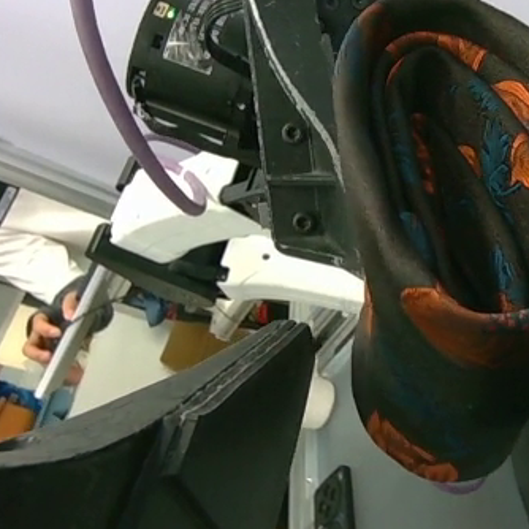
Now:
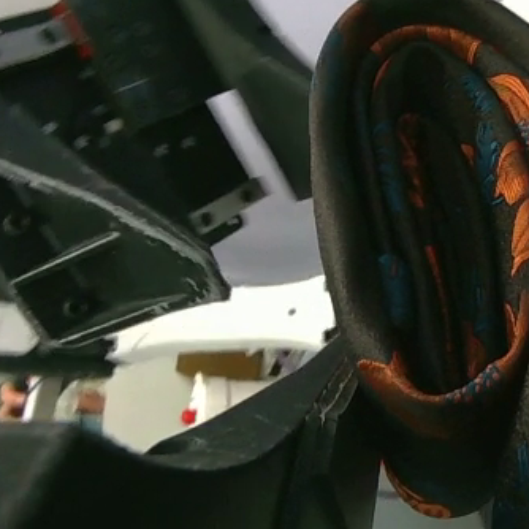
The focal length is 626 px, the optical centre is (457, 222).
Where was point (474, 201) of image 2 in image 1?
moved
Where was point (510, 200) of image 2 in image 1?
moved
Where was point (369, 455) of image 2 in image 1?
on the gripper
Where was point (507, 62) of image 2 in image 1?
moved
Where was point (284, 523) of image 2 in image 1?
on the gripper
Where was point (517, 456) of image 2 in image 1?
on the gripper
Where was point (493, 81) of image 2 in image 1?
moved
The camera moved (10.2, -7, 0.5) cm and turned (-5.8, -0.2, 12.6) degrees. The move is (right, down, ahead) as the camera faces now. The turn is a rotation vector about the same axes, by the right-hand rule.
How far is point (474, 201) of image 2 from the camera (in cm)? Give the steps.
In image 1: it moved, so can't triangulate
Estimated depth ≈ 12.0 cm
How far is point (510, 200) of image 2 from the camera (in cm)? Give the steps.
In image 1: it moved, so can't triangulate
Estimated depth ≈ 11.2 cm
